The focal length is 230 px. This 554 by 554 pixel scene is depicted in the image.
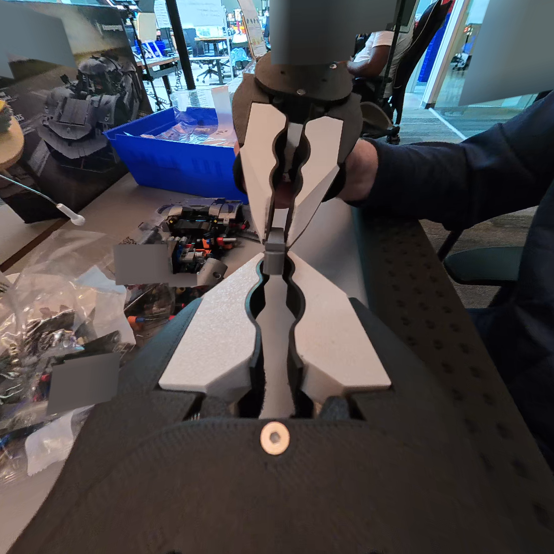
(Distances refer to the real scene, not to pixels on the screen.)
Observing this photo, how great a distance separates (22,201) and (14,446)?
40.2cm

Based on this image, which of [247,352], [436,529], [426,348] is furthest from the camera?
[426,348]

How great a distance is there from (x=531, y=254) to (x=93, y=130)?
71.6cm

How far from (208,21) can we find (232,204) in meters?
5.802

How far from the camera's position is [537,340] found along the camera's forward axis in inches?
8.86

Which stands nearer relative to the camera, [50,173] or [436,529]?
[436,529]

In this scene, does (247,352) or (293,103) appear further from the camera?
(293,103)

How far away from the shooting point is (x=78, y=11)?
0.408 m

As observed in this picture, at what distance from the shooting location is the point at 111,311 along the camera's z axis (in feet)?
0.774

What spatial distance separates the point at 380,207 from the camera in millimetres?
345

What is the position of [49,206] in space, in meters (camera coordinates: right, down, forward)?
(-0.397, -0.123, 0.405)

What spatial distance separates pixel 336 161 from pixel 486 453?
22.3 centimetres

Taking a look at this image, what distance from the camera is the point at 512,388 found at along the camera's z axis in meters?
0.245

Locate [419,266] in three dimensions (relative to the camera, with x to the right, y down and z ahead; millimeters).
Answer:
(174, -13, 284)

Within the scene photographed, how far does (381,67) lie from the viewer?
1.473m

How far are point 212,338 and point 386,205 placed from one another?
33.9 cm

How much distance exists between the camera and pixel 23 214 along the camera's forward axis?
15.80 inches

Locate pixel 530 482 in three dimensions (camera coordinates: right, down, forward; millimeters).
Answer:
(164, 133, 150)

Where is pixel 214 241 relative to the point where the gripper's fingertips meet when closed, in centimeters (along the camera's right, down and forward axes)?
(-8.8, -3.4, 17.4)

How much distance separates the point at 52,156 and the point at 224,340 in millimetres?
527

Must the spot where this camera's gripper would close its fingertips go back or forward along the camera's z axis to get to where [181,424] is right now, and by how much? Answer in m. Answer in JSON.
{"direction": "back", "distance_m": 0.100}

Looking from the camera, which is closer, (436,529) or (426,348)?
(436,529)

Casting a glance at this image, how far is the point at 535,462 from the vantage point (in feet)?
0.515

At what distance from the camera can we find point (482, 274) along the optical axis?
413 millimetres

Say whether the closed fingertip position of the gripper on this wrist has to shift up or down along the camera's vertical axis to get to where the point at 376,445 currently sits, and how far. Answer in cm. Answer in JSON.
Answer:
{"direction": "down", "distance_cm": 5.0}

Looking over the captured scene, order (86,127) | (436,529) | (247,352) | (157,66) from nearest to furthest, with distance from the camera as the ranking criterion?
(436,529) → (247,352) → (86,127) → (157,66)

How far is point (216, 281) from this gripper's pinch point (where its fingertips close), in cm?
12.3
